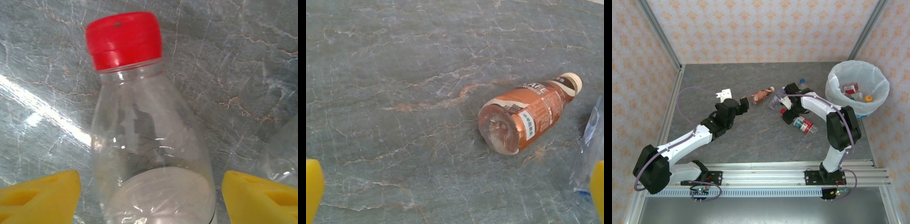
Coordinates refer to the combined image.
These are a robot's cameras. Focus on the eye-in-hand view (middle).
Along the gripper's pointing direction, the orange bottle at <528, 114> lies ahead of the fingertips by 6.0 in.
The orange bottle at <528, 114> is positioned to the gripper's right.
